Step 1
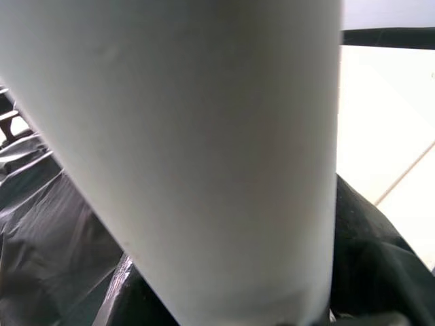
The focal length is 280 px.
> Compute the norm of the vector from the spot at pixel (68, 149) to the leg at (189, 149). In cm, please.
2.1cm
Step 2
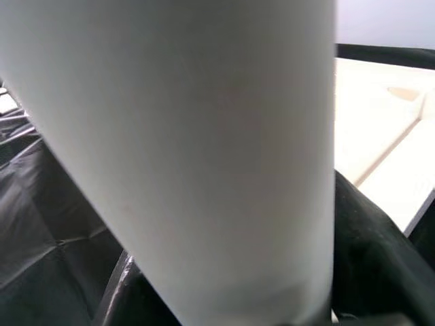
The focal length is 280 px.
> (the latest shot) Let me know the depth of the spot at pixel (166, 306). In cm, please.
6.5cm
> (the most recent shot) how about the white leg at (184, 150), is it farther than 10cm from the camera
no
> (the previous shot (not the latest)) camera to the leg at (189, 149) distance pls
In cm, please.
4.3cm
